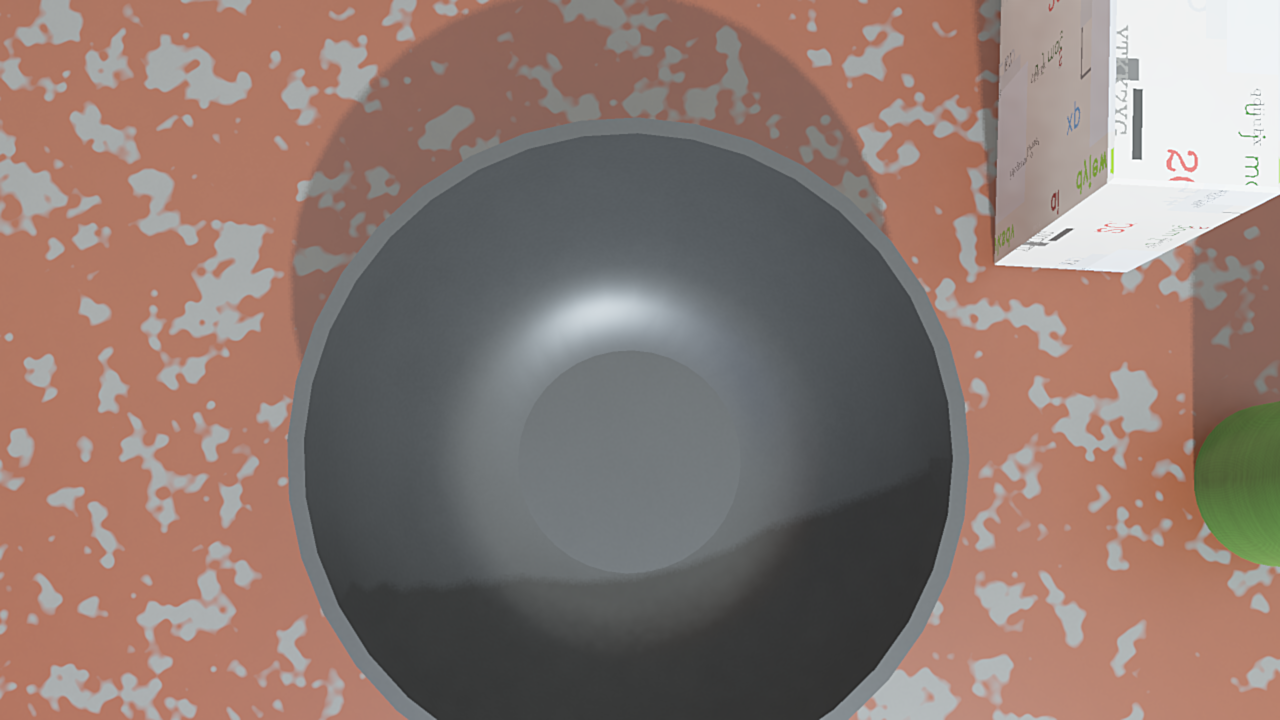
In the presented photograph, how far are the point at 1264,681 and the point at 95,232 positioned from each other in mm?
272

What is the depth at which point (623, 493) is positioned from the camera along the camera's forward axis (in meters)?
0.292

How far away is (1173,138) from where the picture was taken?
230 millimetres

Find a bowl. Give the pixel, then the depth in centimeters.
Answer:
(628, 438), 29.4 centimeters

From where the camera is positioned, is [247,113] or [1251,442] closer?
[1251,442]

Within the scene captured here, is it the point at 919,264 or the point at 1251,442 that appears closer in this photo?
the point at 1251,442

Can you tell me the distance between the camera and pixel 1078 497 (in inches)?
11.67

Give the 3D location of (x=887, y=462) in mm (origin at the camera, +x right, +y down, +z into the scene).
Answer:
(49, 20, 271)

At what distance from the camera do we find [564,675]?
27.4 cm

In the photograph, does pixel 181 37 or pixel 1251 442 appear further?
pixel 181 37

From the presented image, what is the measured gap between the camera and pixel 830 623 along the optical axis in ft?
0.877

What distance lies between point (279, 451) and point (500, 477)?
49 millimetres

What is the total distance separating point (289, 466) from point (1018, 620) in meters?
0.156

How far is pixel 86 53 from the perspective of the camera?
12.10 inches

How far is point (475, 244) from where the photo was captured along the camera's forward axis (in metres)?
0.274

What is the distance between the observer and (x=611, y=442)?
0.293 metres

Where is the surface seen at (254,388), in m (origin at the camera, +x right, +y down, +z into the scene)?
(-0.084, 0.006, 0.299)

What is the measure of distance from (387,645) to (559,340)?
7.7cm
